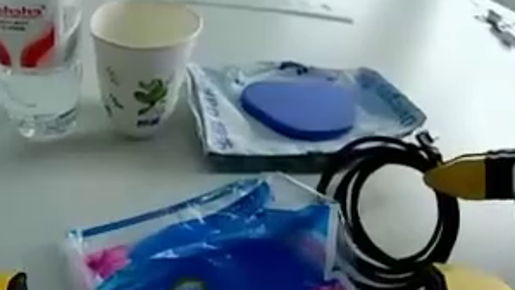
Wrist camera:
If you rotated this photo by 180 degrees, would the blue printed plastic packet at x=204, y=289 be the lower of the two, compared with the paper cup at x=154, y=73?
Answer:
no
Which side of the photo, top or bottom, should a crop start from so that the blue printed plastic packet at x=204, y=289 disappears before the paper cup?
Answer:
bottom
